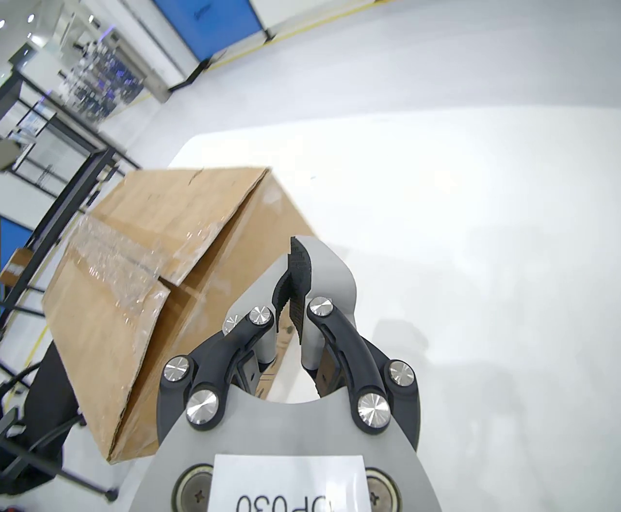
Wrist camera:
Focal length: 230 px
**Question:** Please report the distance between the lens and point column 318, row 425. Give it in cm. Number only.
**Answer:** 5.6

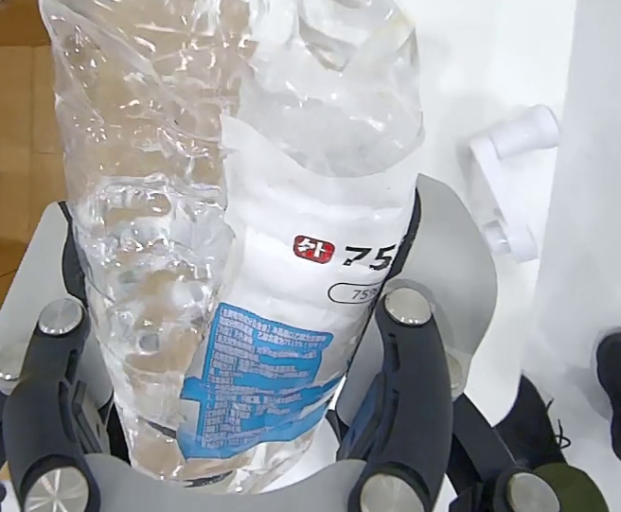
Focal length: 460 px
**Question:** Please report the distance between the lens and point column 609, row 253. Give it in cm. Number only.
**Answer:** 95.4

